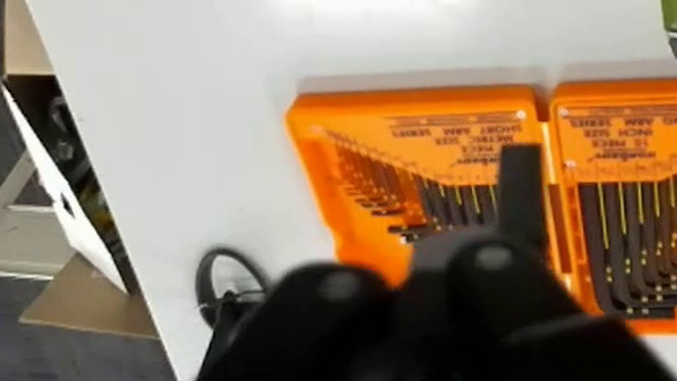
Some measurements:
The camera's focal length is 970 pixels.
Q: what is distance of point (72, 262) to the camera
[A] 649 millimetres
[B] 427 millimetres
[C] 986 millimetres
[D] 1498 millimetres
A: D
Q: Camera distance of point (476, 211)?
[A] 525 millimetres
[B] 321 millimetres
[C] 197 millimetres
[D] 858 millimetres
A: A
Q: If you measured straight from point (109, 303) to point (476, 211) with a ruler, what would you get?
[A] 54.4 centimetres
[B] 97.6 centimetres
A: B
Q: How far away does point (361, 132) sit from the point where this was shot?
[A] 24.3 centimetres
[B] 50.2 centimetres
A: B
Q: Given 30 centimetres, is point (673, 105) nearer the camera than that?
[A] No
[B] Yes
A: A
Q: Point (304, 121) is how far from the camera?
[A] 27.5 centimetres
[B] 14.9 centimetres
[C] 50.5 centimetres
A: C
